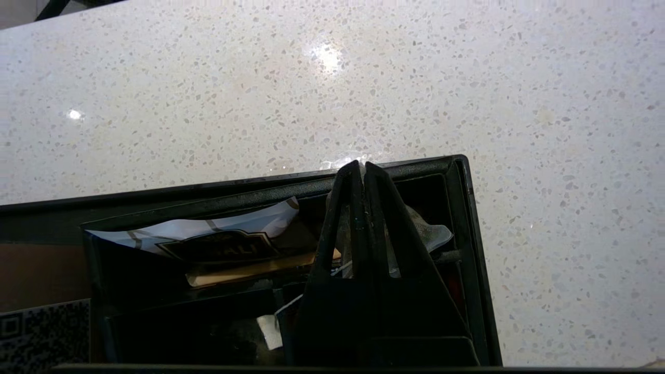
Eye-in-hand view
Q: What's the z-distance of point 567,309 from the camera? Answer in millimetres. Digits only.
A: 207
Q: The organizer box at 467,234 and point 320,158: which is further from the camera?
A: point 320,158
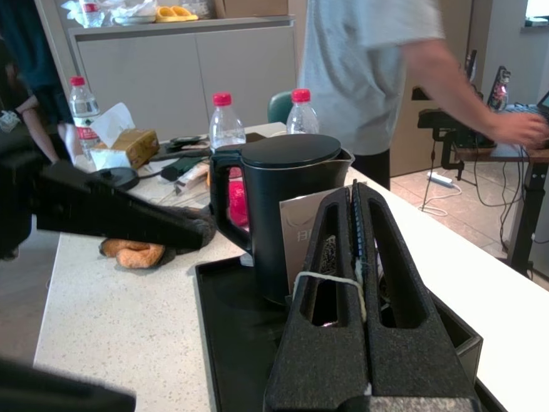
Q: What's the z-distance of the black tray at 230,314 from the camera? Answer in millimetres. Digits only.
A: 514
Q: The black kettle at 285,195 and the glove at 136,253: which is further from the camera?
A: glove
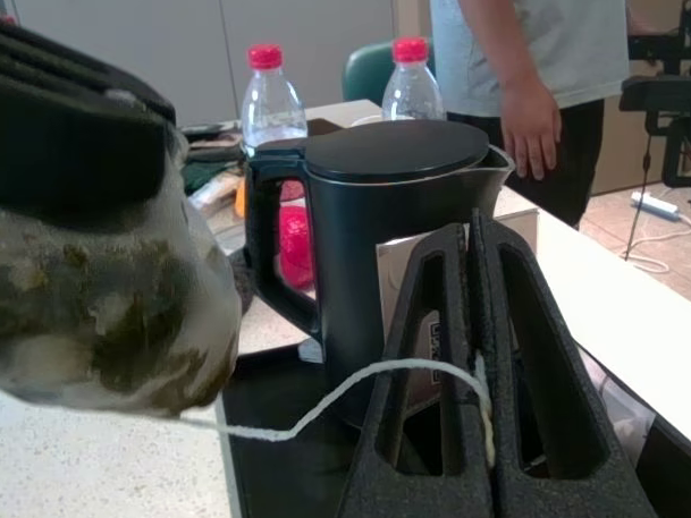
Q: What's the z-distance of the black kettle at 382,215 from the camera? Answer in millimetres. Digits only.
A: 430
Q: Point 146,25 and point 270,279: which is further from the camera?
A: point 146,25
